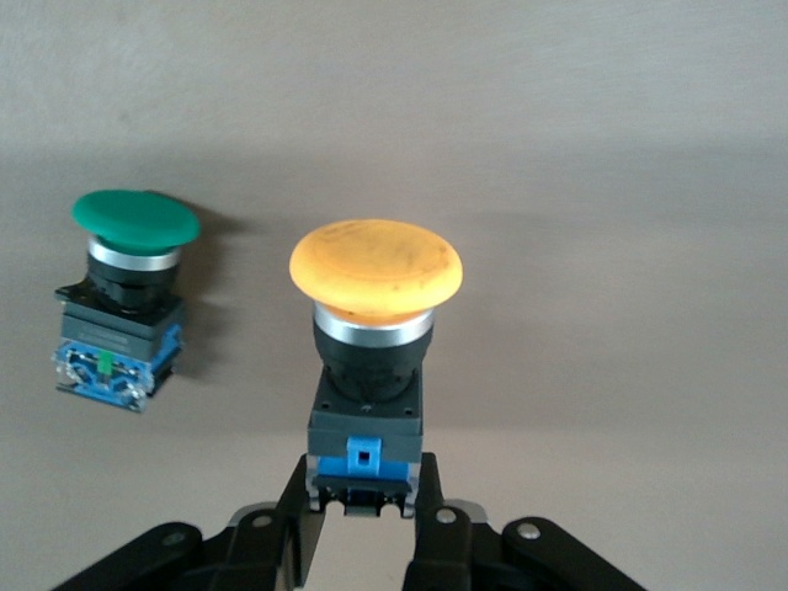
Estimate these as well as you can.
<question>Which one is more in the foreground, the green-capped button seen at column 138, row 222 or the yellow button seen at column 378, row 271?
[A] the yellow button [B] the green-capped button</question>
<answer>A</answer>
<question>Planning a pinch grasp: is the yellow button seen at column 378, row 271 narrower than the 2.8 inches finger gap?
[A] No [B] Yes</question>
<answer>B</answer>
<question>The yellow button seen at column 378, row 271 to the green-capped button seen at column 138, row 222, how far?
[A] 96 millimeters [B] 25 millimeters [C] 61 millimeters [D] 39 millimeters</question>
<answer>A</answer>
